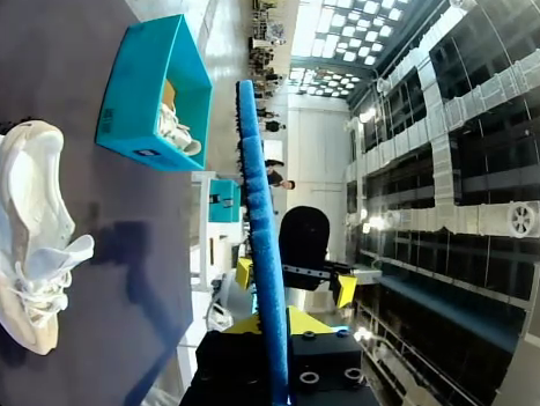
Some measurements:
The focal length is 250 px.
> For this image, determine the depth of the spot at pixel (x=397, y=169). Give it in centimetres. Reply in plain English.
In this image, the depth of the spot at pixel (x=397, y=169) is roughly 725 cm.
> which one is more distant the spot at pixel (x=428, y=155) or the spot at pixel (x=82, y=253)
Reply in plain English.
Between the spot at pixel (x=82, y=253) and the spot at pixel (x=428, y=155), the one that lies farther from the camera is the spot at pixel (x=428, y=155).
> Camera-to-spot at pixel (x=251, y=51) range in centimetres? Reply in plain English.
In this image, the depth of the spot at pixel (x=251, y=51) is roughly 728 cm.
